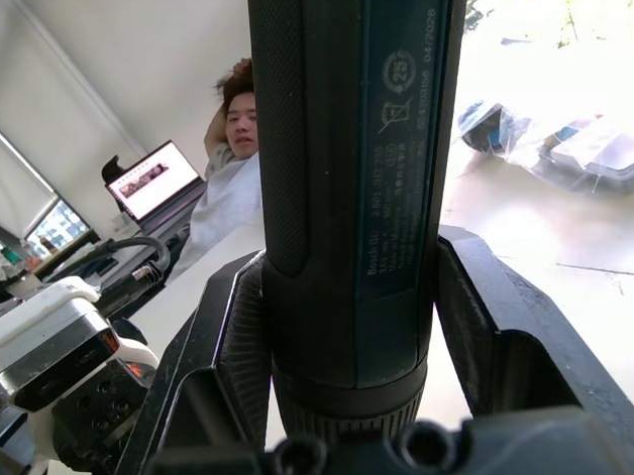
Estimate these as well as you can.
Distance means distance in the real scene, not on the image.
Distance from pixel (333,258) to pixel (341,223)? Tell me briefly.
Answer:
0.7 centimeters
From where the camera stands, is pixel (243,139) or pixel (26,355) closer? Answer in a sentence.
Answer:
Pixel (26,355) sits closer.
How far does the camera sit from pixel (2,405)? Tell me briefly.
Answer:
13.9 centimeters, roughly.
